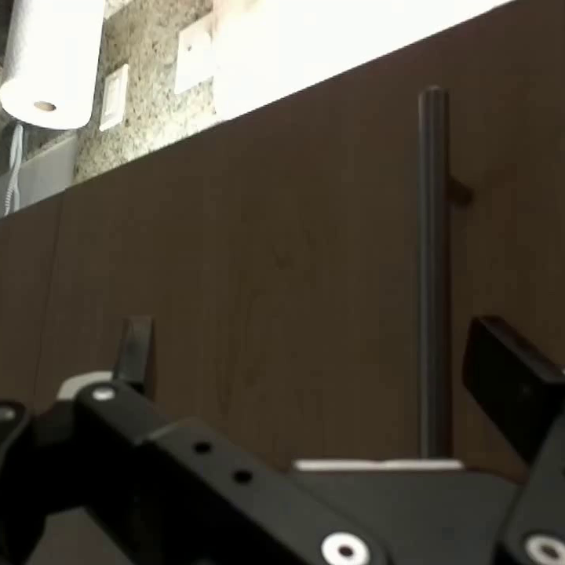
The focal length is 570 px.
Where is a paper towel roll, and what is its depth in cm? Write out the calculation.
Position in the image: (55, 36)
Endpoints: (6, 55), (96, 66)
Apparent size = sqrt((96 - 6)**2 + (66 - 55)**2) = 91 px
Real size ~ 15.1 cm
Distance from the camera = focal length * real size / apparent size = 570 * 15.1 / 91 = 94.6 cm
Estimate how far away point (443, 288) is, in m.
0.222
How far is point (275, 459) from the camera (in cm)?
29.3
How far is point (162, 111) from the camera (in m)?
0.978
